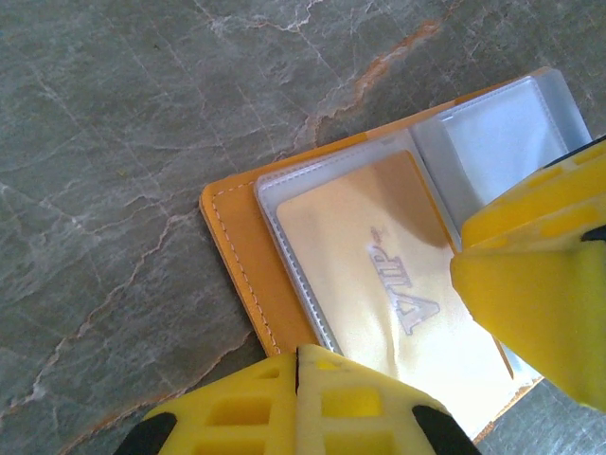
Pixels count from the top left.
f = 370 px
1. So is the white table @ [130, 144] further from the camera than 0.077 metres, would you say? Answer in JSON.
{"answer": null}
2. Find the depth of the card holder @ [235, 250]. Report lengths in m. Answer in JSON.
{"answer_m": 0.100}
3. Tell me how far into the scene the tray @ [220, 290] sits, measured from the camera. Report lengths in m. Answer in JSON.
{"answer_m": null}
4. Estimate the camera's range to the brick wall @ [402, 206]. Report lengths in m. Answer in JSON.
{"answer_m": null}
